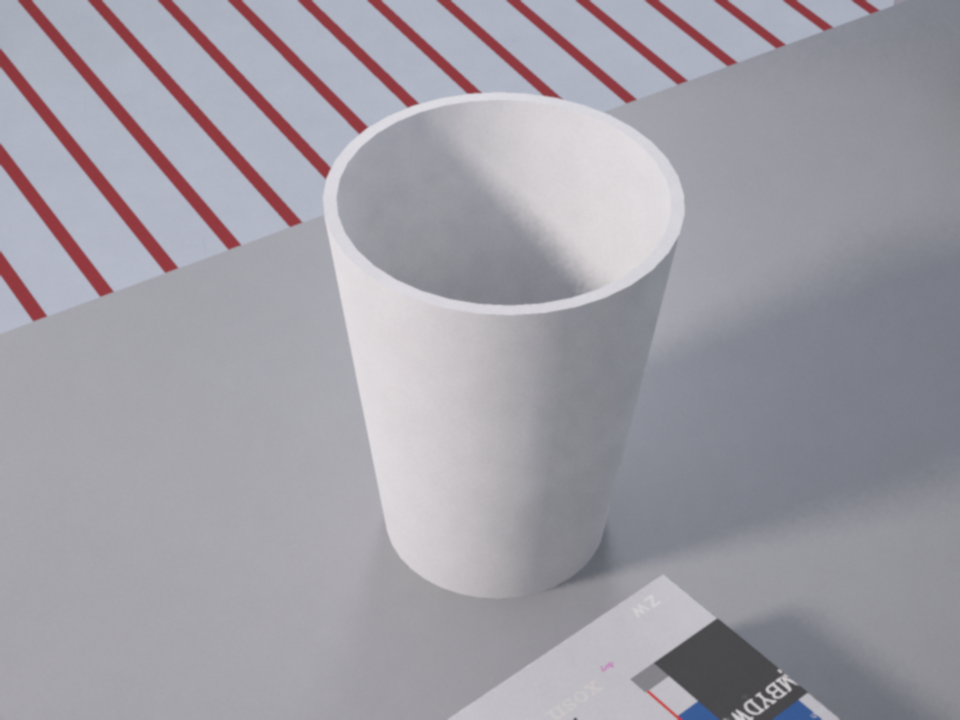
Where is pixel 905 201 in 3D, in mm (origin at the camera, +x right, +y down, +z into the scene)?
(131, -49, 624)

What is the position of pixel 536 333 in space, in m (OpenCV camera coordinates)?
(0.012, -0.006, 0.429)

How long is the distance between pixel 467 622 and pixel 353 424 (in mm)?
76

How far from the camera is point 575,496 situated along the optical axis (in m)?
0.48

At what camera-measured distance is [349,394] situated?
0.56m

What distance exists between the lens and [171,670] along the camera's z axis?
484 millimetres

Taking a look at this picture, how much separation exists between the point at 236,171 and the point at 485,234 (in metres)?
1.28

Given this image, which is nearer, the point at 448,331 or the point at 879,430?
the point at 448,331

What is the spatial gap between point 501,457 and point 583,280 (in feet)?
0.20

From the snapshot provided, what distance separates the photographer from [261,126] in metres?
1.81

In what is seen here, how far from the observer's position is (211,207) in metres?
1.72

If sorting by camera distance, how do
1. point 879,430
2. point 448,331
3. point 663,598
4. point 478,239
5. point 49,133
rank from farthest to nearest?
point 49,133 > point 879,430 > point 478,239 > point 663,598 > point 448,331

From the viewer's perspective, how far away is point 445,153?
48.7 cm

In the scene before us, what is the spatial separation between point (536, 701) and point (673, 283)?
184 millimetres

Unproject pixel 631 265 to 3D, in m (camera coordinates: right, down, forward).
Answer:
(0.036, -0.023, 0.484)

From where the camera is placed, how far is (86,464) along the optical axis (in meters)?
0.54

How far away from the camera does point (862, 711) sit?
47.8 cm

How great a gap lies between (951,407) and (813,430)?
0.04m

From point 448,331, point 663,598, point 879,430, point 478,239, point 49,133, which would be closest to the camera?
point 448,331

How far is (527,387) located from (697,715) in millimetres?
80

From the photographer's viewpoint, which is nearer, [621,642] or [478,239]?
[621,642]

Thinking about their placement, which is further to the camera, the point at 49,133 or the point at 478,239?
the point at 49,133

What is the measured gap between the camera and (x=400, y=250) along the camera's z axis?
493 millimetres
